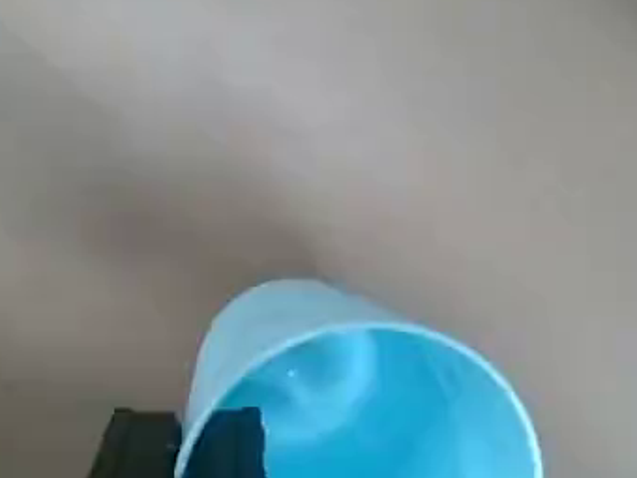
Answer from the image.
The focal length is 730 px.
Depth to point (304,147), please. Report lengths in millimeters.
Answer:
roughly 303 millimeters
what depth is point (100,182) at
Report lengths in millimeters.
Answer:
roughly 295 millimeters
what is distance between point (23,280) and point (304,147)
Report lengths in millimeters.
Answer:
roughly 132 millimeters
